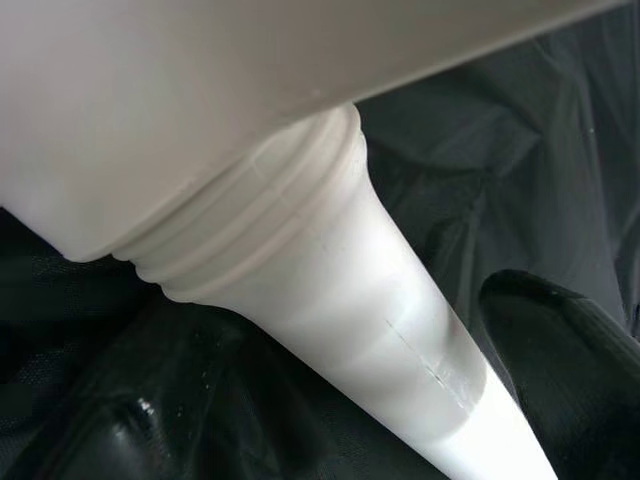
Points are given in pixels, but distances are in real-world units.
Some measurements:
The distance separating the point at (258, 91) and the point at (260, 291) is roughly 3.3 cm.
The actual distance between the point at (200, 28) and the point at (324, 74) is close to 2.2 cm.
The distance of the point at (136, 260) from the point at (41, 218) is about 1.6 cm.
The point at (200, 28) sits 6.8 cm from the camera.
The camera sees the point at (41, 218) at a depth of 6.3 cm.
The point at (258, 91) sits 6.6 cm from the camera.
